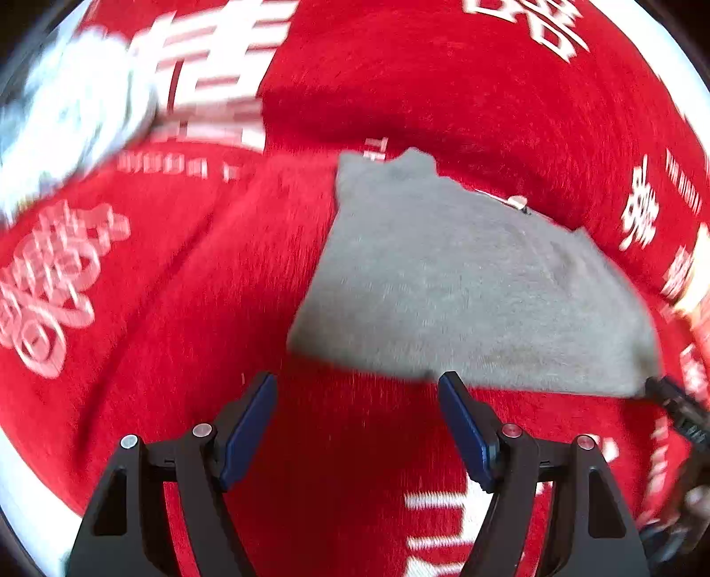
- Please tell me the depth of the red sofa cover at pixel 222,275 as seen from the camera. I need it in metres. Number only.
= 0.171
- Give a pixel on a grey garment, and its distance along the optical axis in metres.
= 466,284, 0.188 meters
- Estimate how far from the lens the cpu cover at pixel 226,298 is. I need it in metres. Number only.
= not in view
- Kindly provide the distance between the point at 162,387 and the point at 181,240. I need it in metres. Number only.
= 0.137
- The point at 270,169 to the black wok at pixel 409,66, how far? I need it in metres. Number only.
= not visible
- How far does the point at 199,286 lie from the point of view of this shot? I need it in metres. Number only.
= 0.166
